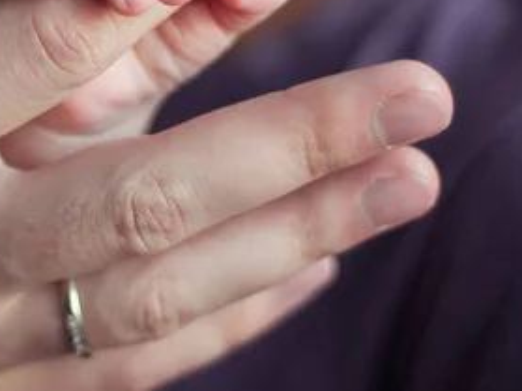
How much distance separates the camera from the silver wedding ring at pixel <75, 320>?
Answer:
It's about 16.4in away.
